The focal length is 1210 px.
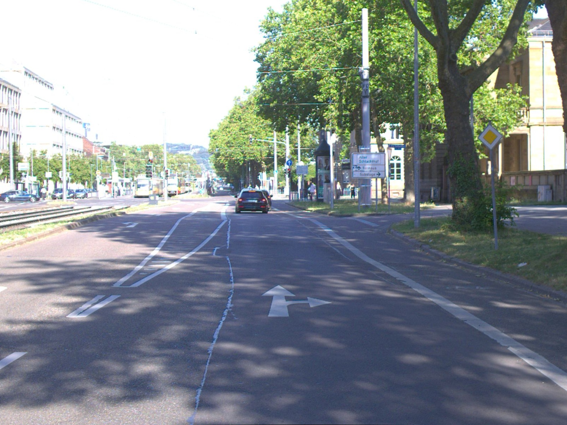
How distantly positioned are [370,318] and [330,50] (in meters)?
52.9

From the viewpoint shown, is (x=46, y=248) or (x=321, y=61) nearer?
(x=46, y=248)

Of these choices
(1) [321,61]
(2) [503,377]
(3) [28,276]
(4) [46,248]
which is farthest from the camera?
(1) [321,61]

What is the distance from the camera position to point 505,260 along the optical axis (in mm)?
24108

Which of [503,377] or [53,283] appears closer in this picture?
[503,377]

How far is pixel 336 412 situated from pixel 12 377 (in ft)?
9.62

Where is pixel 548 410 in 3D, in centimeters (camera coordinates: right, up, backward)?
(189, -141, -867)

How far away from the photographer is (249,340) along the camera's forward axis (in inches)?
485

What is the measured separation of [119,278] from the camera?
65.5ft

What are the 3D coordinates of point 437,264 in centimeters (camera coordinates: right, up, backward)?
(339, -114, -2669)

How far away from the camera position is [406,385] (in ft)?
31.8

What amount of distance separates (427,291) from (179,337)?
7235 millimetres

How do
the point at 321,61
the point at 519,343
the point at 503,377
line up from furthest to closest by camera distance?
the point at 321,61 > the point at 519,343 > the point at 503,377

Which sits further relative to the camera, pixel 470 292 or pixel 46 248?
pixel 46 248

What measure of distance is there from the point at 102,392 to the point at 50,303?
6872mm

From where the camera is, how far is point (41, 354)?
1112 cm

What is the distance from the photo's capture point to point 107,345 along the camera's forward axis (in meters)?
11.7

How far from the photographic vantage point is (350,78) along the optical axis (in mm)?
68015

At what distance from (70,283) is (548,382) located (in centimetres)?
1056

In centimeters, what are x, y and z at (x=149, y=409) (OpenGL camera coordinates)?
(-94, -137, -852)

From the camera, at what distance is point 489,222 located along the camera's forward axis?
3365cm

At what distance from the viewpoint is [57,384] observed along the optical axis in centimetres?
949

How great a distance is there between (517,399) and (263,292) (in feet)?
30.1
